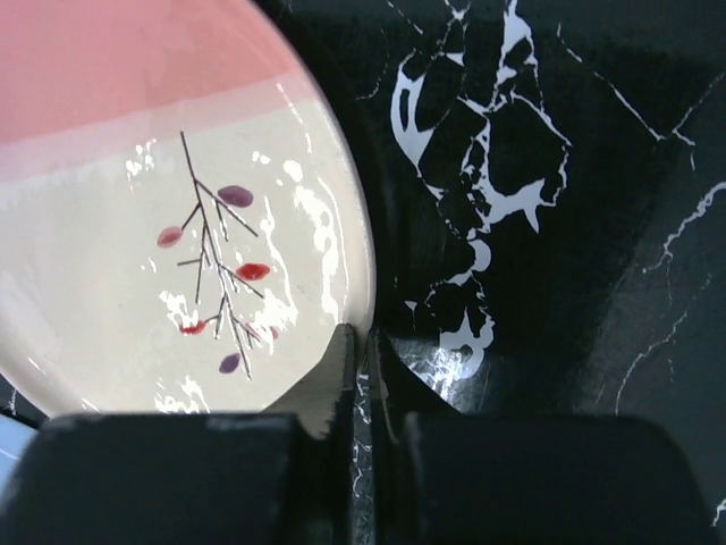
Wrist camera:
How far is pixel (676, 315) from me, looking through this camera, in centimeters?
12.4

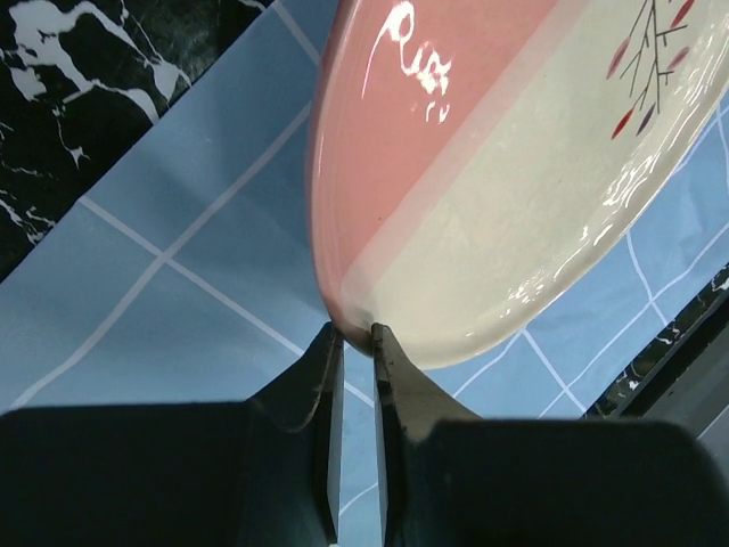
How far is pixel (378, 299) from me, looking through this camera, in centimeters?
15.5

